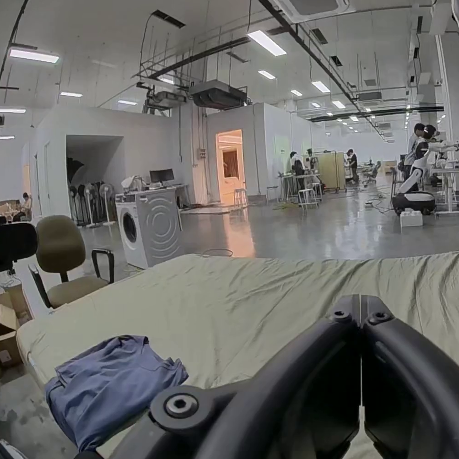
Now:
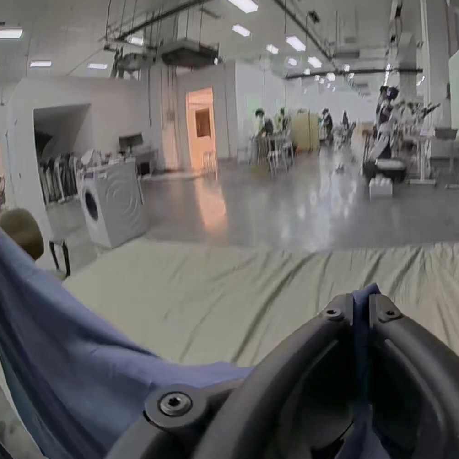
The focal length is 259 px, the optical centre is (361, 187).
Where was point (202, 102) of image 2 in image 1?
[231, 142]
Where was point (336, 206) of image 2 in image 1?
[363, 241]
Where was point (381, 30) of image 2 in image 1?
[401, 72]
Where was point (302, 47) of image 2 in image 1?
[327, 90]
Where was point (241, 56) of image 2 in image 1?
[268, 99]
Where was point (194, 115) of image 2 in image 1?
[222, 155]
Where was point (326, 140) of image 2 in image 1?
[352, 180]
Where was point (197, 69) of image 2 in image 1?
[226, 110]
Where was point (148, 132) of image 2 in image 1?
[178, 168]
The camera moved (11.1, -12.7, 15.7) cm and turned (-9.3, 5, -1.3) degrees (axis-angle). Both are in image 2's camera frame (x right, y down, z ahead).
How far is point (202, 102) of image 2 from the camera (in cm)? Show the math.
In image 1: (231, 142)
Lens distortion: too large to triangulate
Depth by eye ≈ 632.5 cm
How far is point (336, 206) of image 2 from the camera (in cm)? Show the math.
In image 1: (363, 241)
Lens distortion: small
With the camera's turn undone = (363, 241) rotated by (9.3, -5, 1.3) degrees = (340, 198)
Shift in y = 198 - 206 = -8 px, too small to triangulate
Depth by eye ≈ 322.5 cm
